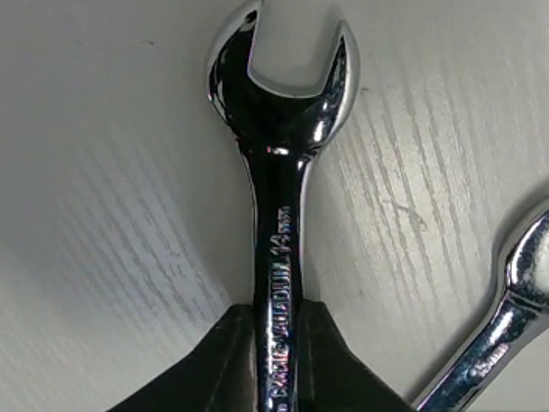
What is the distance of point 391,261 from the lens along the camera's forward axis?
144 millimetres

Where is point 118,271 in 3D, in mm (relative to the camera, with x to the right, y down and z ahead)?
(-36, 15, 143)

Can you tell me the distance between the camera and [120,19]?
0.119m

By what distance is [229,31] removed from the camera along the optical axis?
11.9cm

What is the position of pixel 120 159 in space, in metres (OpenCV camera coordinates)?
(-0.033, -0.010, 0.131)

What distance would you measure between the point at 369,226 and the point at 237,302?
3.7 cm

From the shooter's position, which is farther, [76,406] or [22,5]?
[76,406]

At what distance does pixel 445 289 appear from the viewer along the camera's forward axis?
148 mm

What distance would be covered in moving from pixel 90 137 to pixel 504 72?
86 millimetres

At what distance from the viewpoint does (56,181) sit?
0.133 meters

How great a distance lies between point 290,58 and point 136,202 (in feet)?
0.151

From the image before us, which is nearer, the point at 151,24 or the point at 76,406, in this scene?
the point at 151,24

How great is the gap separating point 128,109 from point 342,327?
7.4 centimetres

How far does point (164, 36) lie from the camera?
0.394ft

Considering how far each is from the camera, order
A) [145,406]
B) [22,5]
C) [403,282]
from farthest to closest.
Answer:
[403,282] → [22,5] → [145,406]

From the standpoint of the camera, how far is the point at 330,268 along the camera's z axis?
14.5 centimetres

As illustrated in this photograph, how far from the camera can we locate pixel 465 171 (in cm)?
13.4
